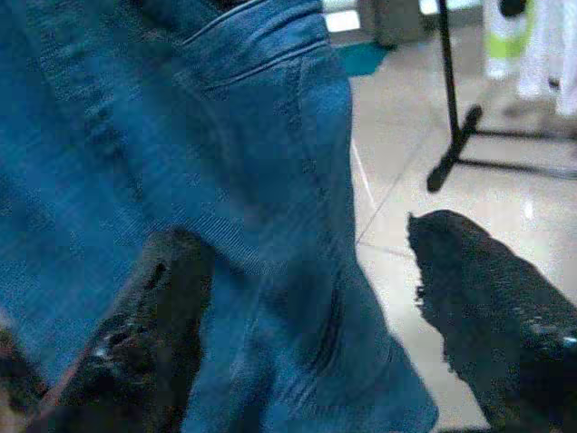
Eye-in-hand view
### What's the z-distance of the spot at [535, 15] from the camera? In cm, please.
The camera depth at the spot at [535, 15] is 72.9 cm.

### Please identify which of the spot at [453, 300] and the spot at [178, 201] is nearest the camera.
Of the spot at [178, 201] and the spot at [453, 300], the one nearer the lens is the spot at [453, 300].

### From this vantage point, how far off is the spot at [560, 353]? In cm, please.
The image puts the spot at [560, 353] at a depth of 5.6 cm.

### closer to camera: the spot at [513, 24] or the spot at [507, 351]?
Of the spot at [513, 24] and the spot at [507, 351], nearest the camera position is the spot at [507, 351].

### How far off is the spot at [192, 194] from whoever took this picture? In cm, please.
Seen from the camera, the spot at [192, 194] lies at a depth of 11.5 cm.

### Straight-line distance, the spot at [507, 351] to the spot at [453, 300]? In cm, please.
The direct distance between the spot at [507, 351] and the spot at [453, 300] works out to 1.8 cm.

### What's the straight distance from the spot at [178, 201] over to the spot at [513, 24]? In cm, please.
The spot at [178, 201] and the spot at [513, 24] are 98.0 cm apart.

